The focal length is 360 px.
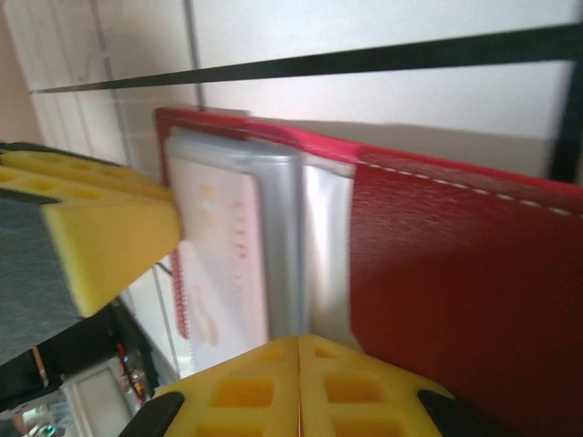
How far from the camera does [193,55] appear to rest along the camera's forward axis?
110mm

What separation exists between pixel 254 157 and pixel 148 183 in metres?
0.07

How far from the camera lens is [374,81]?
63mm

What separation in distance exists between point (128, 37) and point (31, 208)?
3.60 inches

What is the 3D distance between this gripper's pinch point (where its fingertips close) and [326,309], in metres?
0.02

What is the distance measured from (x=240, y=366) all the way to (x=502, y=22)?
72mm

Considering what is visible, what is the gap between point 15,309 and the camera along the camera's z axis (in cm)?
10.0

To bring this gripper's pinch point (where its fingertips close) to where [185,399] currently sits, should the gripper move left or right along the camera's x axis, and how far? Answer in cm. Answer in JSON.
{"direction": "left", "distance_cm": 2.0}

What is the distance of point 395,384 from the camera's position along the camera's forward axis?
6.5cm

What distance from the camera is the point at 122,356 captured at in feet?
1.25

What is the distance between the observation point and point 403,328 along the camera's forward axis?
0.07 meters

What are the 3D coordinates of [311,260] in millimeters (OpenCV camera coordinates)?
(5, 9, 85)

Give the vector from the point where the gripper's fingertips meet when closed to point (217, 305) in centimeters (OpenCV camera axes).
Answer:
(-2.6, -0.8, 2.3)

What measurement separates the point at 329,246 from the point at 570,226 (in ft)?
0.14

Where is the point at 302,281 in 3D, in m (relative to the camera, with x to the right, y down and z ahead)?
(0.003, 0.015, 0.089)

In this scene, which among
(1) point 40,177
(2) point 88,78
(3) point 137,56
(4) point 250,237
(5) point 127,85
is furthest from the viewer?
(2) point 88,78

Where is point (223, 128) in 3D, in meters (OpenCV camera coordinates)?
(-0.020, -0.027, 0.104)

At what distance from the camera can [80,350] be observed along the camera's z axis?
353mm

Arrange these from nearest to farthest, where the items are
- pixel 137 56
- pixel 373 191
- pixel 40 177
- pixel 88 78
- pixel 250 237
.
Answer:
pixel 373 191 < pixel 250 237 < pixel 40 177 < pixel 137 56 < pixel 88 78

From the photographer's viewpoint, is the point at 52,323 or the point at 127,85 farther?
the point at 127,85

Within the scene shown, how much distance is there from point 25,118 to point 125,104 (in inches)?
19.53

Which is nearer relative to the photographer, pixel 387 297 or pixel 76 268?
pixel 387 297

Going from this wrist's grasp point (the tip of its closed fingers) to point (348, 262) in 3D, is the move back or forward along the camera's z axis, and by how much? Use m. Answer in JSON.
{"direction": "back", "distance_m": 0.018}

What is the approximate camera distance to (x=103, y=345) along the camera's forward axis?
0.36 m

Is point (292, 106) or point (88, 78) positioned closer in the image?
point (292, 106)

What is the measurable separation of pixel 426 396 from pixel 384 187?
0.04 metres

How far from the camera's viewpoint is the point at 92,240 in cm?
10.2
